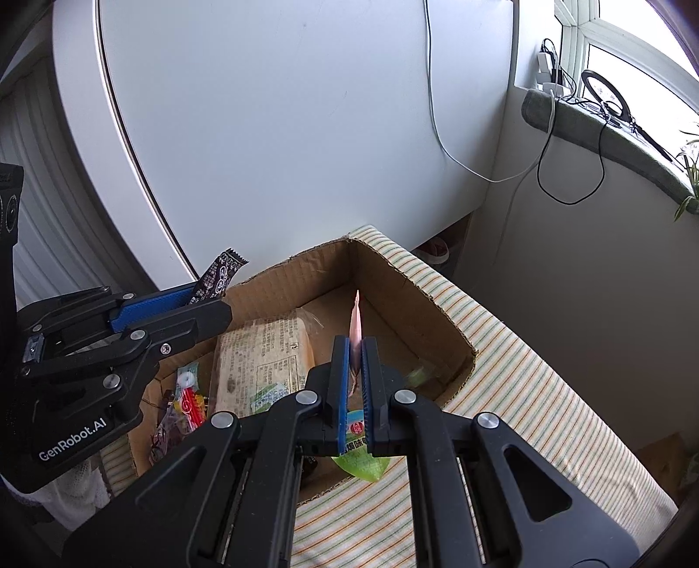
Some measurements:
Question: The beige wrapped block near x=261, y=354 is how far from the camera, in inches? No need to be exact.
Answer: about 7 in

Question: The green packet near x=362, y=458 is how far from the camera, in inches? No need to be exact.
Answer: about 5 in

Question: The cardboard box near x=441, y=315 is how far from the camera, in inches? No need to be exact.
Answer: about 7 in

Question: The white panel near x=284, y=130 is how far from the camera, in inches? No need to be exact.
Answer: about 9 in

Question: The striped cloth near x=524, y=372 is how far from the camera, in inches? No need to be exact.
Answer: about 8 in

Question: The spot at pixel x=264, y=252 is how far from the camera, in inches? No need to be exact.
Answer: about 12 in

